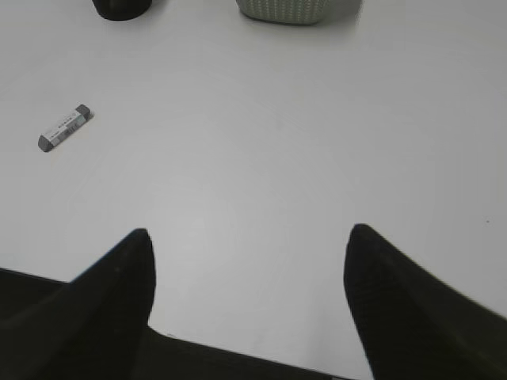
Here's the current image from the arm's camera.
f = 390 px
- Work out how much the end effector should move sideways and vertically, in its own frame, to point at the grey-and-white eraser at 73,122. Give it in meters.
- 0.186 m left; 0.049 m down.
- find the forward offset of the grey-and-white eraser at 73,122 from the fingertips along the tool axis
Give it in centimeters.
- 31.5 cm.
